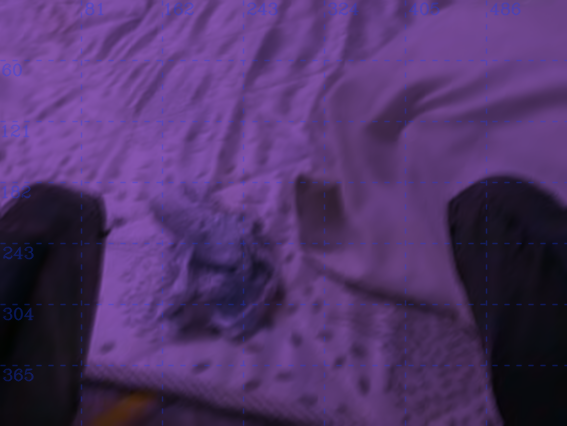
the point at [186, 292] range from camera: 354mm
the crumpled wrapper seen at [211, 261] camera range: 364mm
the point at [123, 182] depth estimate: 457mm
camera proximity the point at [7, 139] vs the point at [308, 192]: the point at [308, 192]
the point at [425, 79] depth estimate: 370mm
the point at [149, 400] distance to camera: 342mm
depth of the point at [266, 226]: 428mm
